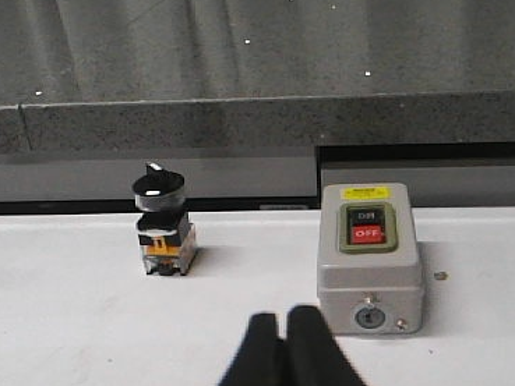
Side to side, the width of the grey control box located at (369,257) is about 58 mm.
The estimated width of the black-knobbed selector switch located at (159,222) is 33 mm.
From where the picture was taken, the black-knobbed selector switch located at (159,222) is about 451 mm away.
